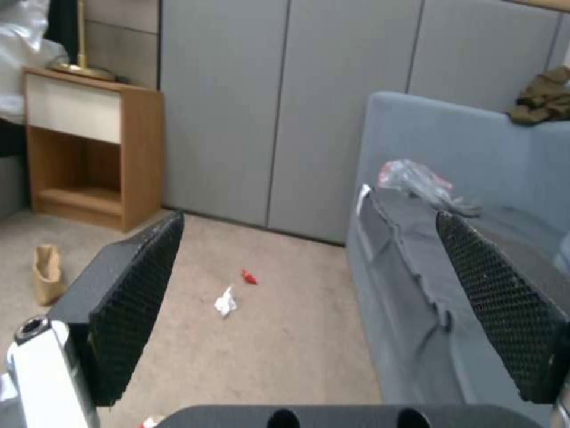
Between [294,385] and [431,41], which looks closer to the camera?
[294,385]

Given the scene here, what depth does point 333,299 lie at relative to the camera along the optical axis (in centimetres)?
100.7

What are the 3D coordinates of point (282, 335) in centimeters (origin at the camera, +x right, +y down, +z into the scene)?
(-1.0, 25.4, 81.2)

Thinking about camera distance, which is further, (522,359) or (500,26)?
(500,26)

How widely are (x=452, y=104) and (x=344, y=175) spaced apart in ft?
1.55

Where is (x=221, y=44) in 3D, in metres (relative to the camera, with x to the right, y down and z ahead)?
(-0.281, -0.555, 1.261)

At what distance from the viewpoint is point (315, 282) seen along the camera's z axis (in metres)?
1.08

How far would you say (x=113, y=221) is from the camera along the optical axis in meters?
1.17

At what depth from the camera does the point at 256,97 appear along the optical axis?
130.0 cm

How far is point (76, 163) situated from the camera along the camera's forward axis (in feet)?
4.37

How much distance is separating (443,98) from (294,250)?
2.658 ft

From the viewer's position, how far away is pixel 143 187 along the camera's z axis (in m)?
1.26

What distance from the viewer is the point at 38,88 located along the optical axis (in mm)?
1030

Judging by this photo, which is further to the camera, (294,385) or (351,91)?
(351,91)

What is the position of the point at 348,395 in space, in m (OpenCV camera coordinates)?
(0.145, 0.318, 0.678)

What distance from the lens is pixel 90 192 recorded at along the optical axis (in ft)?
4.22

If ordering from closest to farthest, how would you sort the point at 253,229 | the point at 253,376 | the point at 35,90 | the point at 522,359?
1. the point at 522,359
2. the point at 253,376
3. the point at 35,90
4. the point at 253,229

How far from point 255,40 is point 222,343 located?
95.5 cm

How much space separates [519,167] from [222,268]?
45.82 inches

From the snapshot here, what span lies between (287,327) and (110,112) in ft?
2.80

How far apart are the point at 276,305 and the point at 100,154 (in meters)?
1.06

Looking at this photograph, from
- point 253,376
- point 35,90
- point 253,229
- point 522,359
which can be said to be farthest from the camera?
point 253,229

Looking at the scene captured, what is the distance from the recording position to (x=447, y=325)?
36.9 centimetres
